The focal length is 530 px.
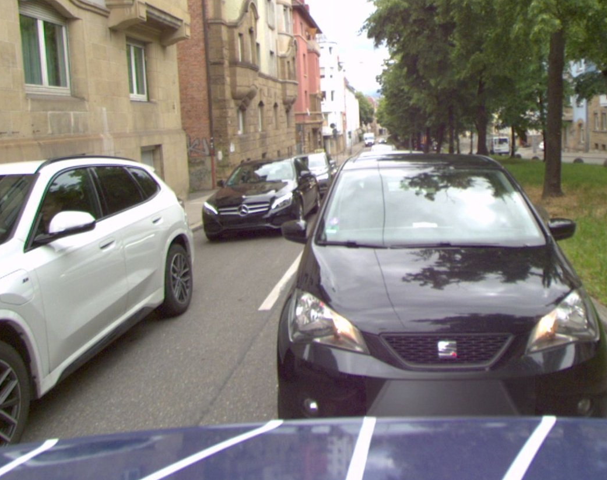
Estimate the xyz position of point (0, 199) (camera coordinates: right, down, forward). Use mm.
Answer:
(-1990, -300, 3846)

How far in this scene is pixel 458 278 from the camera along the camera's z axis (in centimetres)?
281

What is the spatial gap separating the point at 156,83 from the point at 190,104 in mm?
6831

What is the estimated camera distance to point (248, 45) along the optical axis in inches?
916

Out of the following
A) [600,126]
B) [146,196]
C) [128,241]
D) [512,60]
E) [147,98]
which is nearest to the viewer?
[128,241]

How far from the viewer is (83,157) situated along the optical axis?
12.1 metres

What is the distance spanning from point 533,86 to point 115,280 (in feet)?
75.5

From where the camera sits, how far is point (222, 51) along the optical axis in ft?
71.6

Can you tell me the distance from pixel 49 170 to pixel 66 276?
893cm

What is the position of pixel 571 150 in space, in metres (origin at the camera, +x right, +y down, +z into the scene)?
(26.44, -8.63, 48.56)

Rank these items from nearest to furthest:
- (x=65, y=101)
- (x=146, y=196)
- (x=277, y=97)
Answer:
(x=146, y=196) → (x=65, y=101) → (x=277, y=97)

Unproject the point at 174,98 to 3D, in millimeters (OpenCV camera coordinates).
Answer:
(-4056, -4584, 17148)

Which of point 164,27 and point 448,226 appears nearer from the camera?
point 448,226

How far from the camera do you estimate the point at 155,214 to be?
17.9 feet

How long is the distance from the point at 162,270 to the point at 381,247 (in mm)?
2231

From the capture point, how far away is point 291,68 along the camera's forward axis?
115 feet

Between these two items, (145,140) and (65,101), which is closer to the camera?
(65,101)

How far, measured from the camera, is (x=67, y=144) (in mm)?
11645

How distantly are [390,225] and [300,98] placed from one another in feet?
135

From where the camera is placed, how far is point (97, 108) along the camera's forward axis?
12.7 metres

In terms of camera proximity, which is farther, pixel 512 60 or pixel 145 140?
pixel 145 140

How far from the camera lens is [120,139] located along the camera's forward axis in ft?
45.4

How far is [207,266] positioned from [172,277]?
2947mm
